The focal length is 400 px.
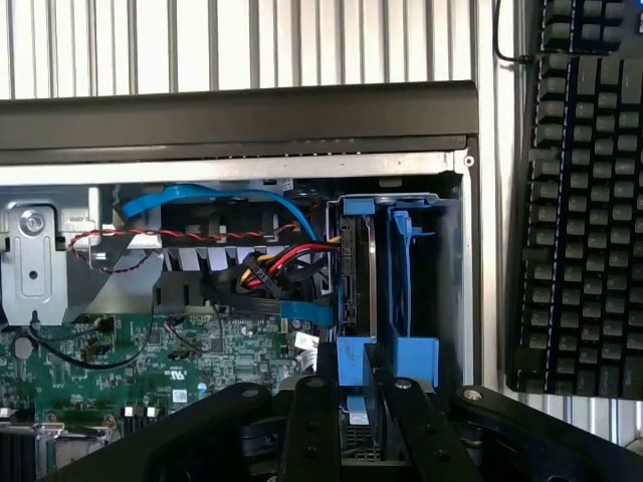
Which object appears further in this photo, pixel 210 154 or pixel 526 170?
pixel 526 170

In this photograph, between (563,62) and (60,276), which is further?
(563,62)

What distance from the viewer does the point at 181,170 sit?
197mm

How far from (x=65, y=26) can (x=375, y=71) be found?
301 mm

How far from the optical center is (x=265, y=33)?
1.213 feet

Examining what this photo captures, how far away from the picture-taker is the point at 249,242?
261 millimetres

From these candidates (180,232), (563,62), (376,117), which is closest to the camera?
(376,117)

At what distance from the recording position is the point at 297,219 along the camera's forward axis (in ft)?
0.83

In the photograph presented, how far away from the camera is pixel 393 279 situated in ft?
0.81

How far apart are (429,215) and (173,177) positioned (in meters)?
0.15

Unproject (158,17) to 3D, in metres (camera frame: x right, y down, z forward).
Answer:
(-0.156, -0.218, 0.374)

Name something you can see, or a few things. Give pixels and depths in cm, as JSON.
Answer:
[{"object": "disk", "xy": [358, 281], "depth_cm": 21.2}, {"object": "empty blue carrier", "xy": [407, 271], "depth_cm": 22.9}, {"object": "black keyboard", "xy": [588, 200], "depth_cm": 31.9}]

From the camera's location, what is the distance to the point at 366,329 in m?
0.21

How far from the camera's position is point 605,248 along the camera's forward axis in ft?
1.04

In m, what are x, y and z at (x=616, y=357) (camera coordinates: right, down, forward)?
(0.240, 0.092, 0.318)

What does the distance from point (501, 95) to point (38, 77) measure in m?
0.44

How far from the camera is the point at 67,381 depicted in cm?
36.1

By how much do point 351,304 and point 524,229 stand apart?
8.10 inches
